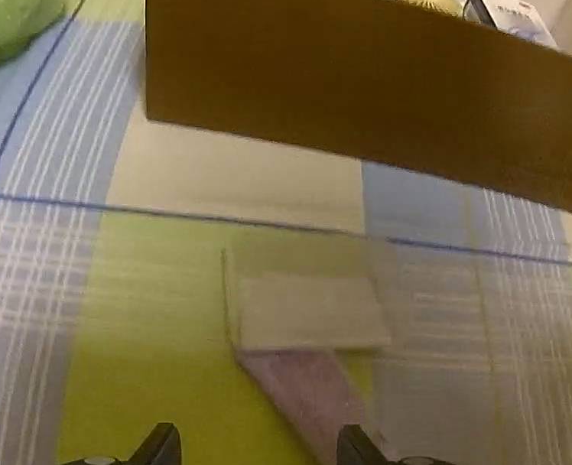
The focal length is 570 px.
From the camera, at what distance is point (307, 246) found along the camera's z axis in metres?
0.311

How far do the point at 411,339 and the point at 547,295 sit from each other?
0.104 m

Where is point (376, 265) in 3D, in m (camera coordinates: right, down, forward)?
(0.050, 0.018, 0.312)

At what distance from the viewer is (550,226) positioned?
0.357 meters

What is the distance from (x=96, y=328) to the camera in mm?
261

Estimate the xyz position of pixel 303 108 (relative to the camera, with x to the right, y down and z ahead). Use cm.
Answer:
(1.0, -7.1, 32.3)

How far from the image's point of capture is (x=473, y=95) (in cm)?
29.7

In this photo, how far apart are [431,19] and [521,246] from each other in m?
0.159

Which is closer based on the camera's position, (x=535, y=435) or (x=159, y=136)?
(x=535, y=435)

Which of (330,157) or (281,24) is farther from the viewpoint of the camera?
(330,157)

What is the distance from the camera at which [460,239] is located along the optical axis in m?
0.335

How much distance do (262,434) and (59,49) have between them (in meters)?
0.292

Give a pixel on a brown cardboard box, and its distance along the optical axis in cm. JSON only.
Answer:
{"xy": [398, 73], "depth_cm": 29.2}

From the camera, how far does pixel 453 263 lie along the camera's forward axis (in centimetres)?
32.4

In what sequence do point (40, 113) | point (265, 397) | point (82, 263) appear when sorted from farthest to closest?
point (40, 113) → point (82, 263) → point (265, 397)

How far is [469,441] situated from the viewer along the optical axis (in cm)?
26.2

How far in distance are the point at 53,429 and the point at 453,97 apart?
264mm

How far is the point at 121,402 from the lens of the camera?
0.242 metres
